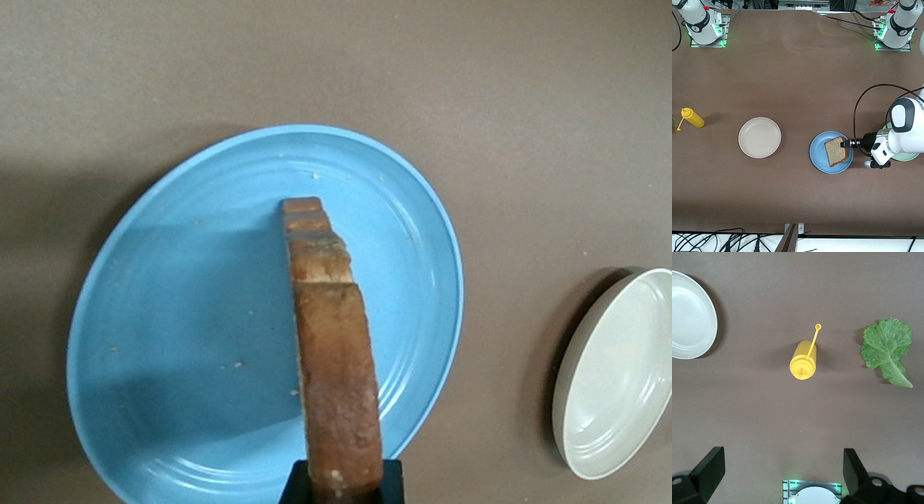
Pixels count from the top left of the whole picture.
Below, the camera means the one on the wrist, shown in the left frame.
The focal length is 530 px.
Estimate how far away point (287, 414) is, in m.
0.27
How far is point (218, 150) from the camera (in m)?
0.20
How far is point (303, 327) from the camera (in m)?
0.14
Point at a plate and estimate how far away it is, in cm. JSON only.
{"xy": [184, 338], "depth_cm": 22.8}
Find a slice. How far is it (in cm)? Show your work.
Position in the image: (334, 353)
Endpoints: (301, 399), (378, 392)
Size in pixels = √((378 − 301)² + (399 − 392)²) = 77 px
True size ≈ 1.9 cm
Distance = focal length × true size / size in pixels = 530 × 1.9 / 77 = 13.1 cm
